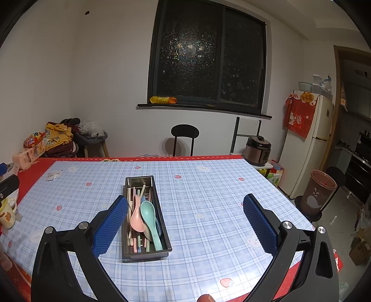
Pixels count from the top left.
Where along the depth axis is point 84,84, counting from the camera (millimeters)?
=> 1013 mm
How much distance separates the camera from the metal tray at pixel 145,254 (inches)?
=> 8.7 in
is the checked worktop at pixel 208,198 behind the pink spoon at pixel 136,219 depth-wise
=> yes
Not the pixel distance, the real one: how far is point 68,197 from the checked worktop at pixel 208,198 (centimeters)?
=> 49.4 cm
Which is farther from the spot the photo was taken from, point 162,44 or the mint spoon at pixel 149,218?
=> point 162,44
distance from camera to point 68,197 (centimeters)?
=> 35.9 cm
